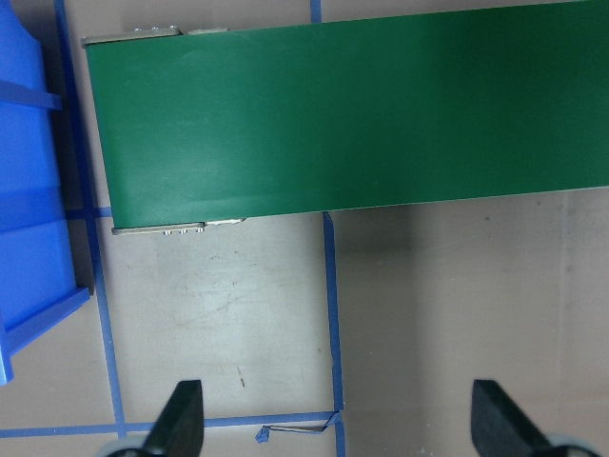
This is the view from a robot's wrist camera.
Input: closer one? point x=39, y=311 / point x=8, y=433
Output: Point x=39, y=311.
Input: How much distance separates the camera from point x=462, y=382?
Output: 18.6 in.
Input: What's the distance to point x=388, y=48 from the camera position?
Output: 14.0 in.
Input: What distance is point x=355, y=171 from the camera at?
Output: 14.5 in.
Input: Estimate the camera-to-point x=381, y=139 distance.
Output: 14.4 in.
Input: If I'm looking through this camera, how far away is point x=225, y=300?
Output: 18.0 in.
